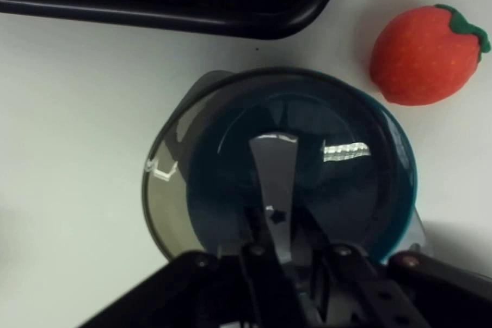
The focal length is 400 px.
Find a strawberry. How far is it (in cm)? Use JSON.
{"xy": [425, 57], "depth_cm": 20.6}
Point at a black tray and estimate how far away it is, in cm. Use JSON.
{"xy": [145, 15], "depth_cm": 24.7}
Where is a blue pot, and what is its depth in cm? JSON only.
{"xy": [410, 204], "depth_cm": 18.0}
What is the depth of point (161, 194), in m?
0.187
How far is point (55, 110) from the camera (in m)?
0.294
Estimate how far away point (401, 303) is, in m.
0.095
